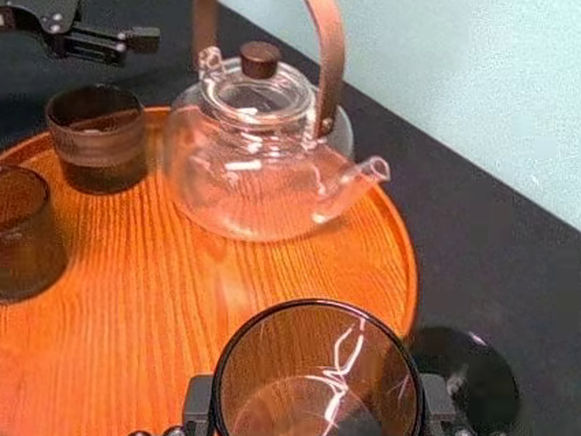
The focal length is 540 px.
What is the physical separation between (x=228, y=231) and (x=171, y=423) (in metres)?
0.14

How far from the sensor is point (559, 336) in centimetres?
35.1

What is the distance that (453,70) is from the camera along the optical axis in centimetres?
48.4

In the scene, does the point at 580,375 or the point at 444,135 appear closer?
the point at 580,375

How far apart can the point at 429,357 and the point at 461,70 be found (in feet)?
0.94

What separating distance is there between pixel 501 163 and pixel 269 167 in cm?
24.0

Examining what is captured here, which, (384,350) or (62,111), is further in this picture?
(62,111)

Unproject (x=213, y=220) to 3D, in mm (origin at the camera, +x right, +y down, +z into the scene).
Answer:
(-53, 2, 377)

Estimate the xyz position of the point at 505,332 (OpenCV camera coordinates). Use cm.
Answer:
(14.1, 7.6, 35.0)

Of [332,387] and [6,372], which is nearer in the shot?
[332,387]

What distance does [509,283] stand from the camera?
38.3cm

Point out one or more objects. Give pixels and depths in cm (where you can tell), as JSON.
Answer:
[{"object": "tray", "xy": [131, 334], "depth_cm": 32.6}, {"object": "glass", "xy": [317, 398]}, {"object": "teapot", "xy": [254, 170], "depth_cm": 35.4}]

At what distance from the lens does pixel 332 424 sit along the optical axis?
0.20 meters

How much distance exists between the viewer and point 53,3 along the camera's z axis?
14.73 inches

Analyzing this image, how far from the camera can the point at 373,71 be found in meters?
0.56

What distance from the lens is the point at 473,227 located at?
42.7 cm

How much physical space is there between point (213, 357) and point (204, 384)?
0.15m

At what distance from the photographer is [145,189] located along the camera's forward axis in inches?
16.91
